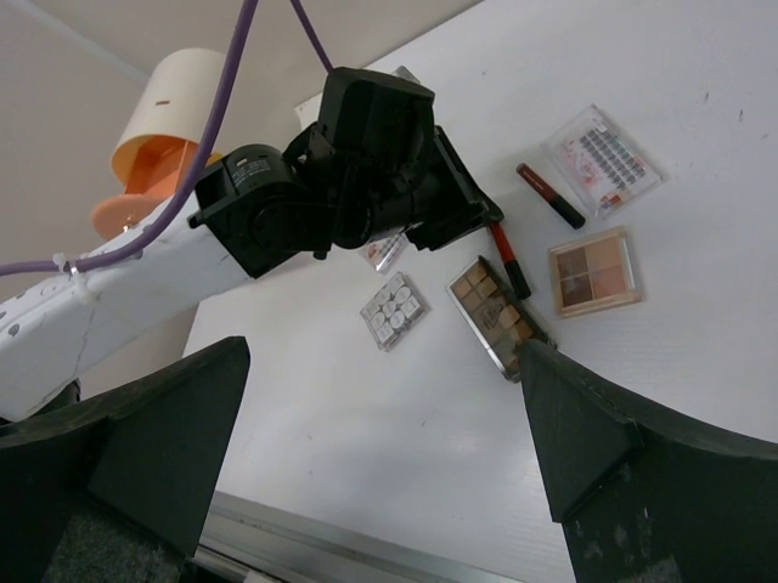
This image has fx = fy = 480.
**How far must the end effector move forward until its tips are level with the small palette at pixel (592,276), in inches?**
7.4in.

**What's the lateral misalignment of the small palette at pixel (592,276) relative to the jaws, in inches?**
Right by 6.6in.

